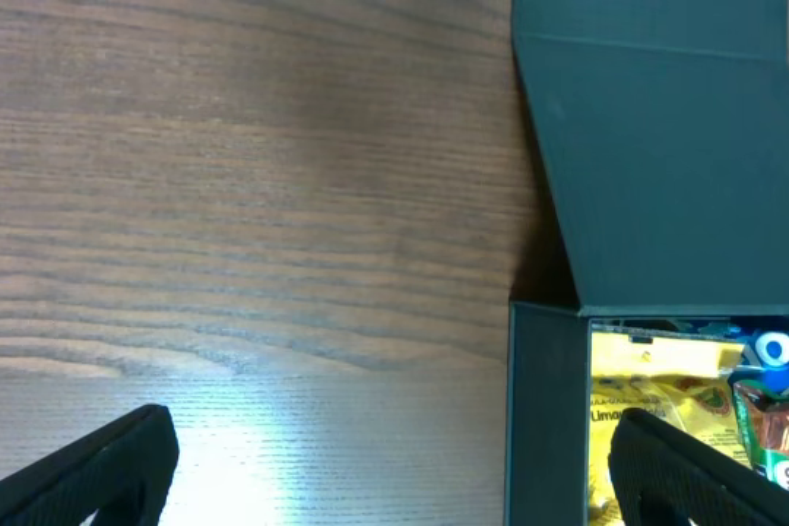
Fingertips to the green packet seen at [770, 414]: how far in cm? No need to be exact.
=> 24
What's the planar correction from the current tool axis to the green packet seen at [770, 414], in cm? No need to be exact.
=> right by 19; down by 10
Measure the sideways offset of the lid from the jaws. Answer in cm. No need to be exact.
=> right by 17
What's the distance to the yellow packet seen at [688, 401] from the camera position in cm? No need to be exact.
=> 24
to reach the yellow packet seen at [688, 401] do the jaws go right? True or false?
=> True.
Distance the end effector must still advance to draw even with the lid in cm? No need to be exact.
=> 18
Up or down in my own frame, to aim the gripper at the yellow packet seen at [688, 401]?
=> down
